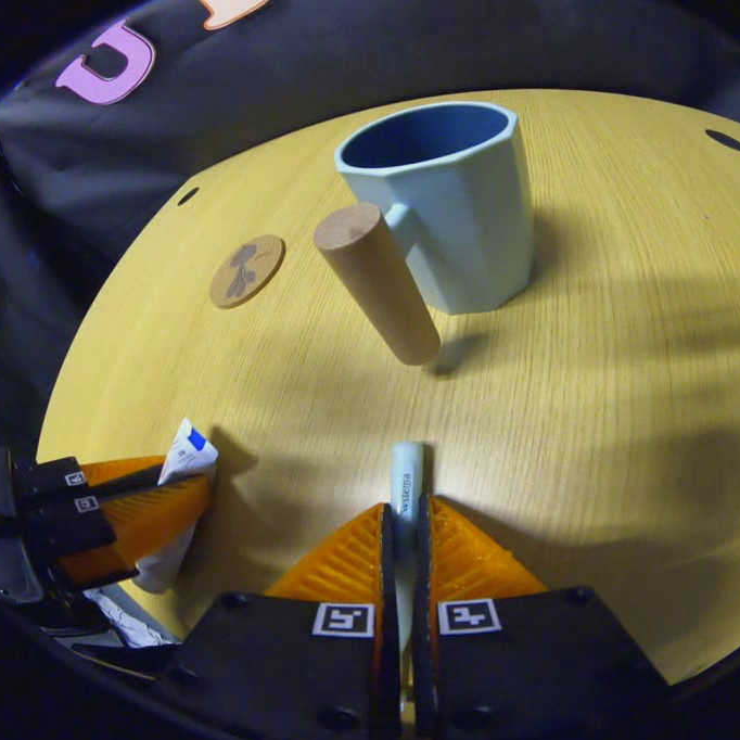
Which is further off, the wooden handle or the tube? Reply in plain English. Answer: I think the tube.
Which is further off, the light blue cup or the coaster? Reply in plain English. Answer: I think the coaster.
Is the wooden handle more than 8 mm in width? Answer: yes
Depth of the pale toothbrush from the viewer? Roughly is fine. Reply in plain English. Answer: I'd say 139 mm.
